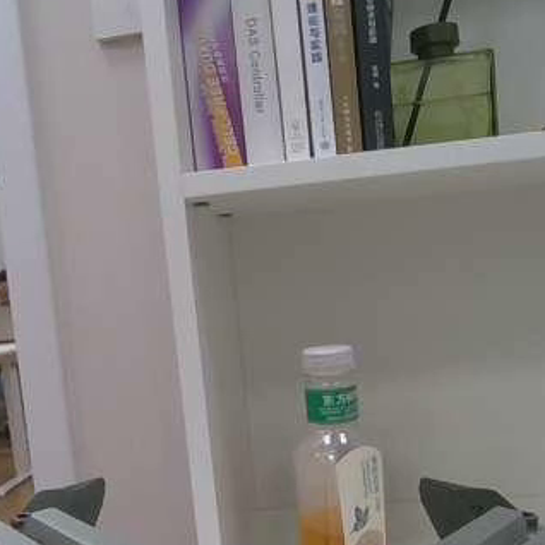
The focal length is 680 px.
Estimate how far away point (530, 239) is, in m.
0.693
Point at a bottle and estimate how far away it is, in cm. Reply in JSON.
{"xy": [336, 455], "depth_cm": 51.2}
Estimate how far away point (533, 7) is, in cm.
66.8
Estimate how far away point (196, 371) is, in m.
0.509
